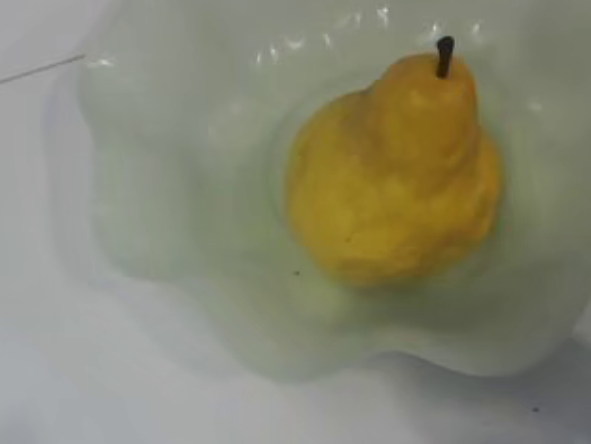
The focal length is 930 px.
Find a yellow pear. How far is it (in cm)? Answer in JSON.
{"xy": [396, 169], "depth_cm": 29.8}
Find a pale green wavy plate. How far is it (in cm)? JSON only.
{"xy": [173, 179], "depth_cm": 36.4}
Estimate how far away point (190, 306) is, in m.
0.37
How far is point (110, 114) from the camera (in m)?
0.35
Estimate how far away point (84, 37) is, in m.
0.43
